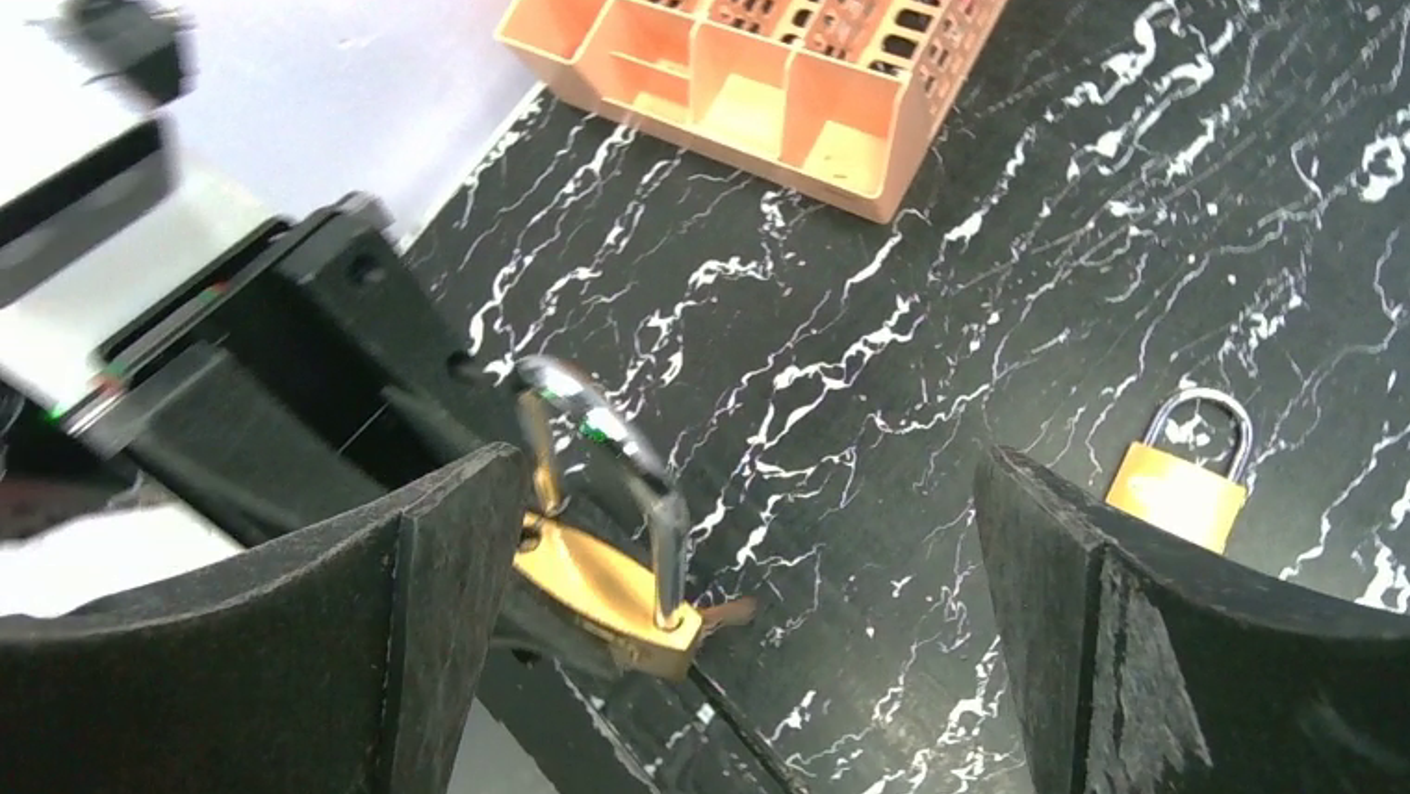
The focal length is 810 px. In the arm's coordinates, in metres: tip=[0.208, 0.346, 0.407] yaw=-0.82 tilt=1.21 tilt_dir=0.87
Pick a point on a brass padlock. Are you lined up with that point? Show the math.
Brass padlock: at (1171, 492)
Spot straight below the gripper: (965, 578)
Offset right in the picture ≈ 0.124 m
Offset up in the picture ≈ 0.043 m
Picture right, in the arm's axes = (cos(yaw), sin(yaw)) = (cos(-0.82), sin(-0.82)) = (0.682, -0.731)
Picture up, in the arm's axes = (-sin(yaw), cos(yaw)) = (0.731, 0.682)
Move = offset right × picture right + offset up × picture up = 0.124 × (0.682, -0.731) + 0.043 × (0.731, 0.682) = (0.116, -0.061) m
Target = tip + move = (0.208, 0.346) + (0.116, -0.061) = (0.324, 0.285) m
Length of the move = √(0.116² + (-0.061)²) = 0.131 m
Lined up (within 0.02 m)? 0.131 ≥ 0.02, so no
